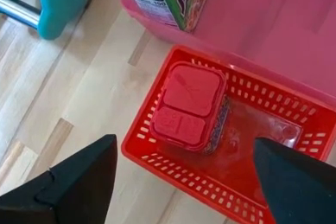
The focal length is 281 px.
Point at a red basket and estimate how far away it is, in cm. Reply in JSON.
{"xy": [287, 127], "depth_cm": 26.9}
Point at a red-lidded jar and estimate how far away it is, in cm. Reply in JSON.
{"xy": [186, 106], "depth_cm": 21.5}
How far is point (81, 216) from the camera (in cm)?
7.3
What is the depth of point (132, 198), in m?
0.296
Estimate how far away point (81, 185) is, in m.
0.072
